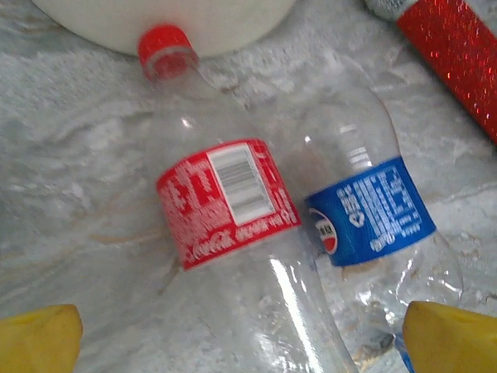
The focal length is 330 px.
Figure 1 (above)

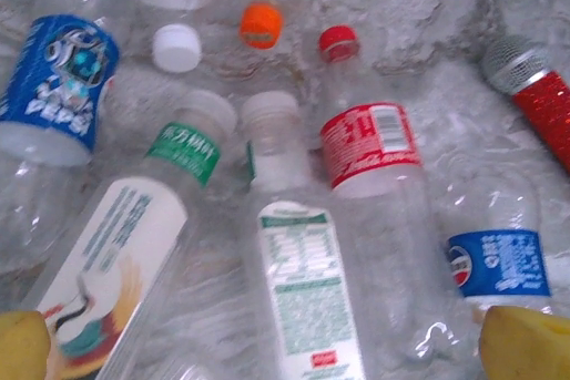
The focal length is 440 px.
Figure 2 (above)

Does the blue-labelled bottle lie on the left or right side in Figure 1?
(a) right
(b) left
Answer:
(a)
